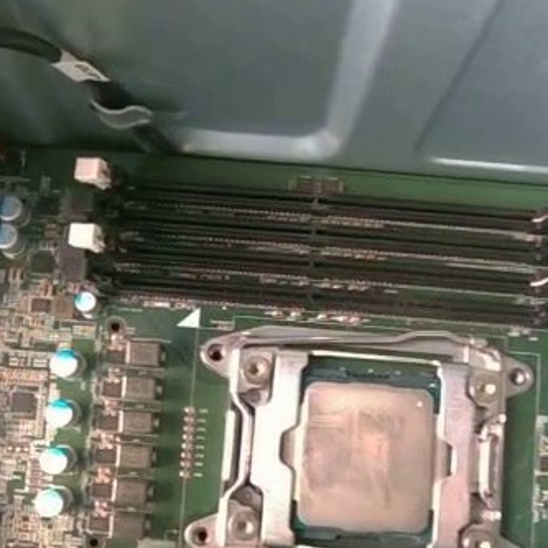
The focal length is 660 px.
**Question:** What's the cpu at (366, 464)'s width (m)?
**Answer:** Roughly 0.04 m.

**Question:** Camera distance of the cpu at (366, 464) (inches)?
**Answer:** Roughly 8 in.

